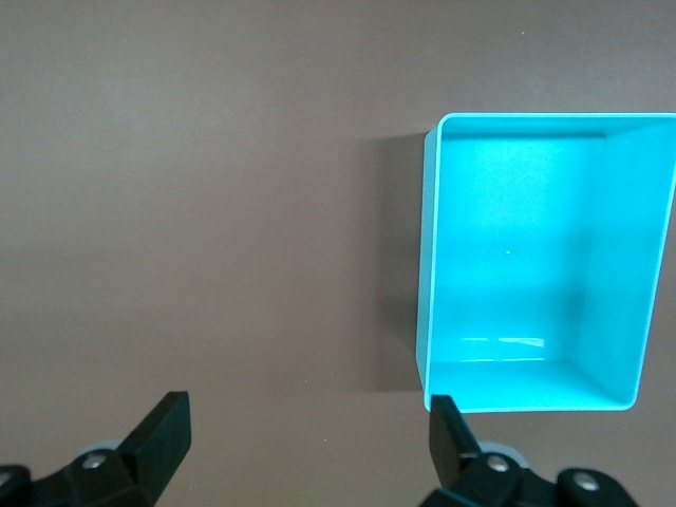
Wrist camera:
[request] Let me know the depth of the point at (170,249).
[reply] approx. 51.4 centimetres
[request] Tell me how far it is between the point at (566,310) and the point at (488,146).
[reply] approx. 24.1 centimetres
[request] How far does the camera sit from the point at (327,224)?
[reply] approx. 51.0 centimetres
[request] How far is the point at (488,146) from where the picture was taken?
[reply] approx. 48.9 centimetres
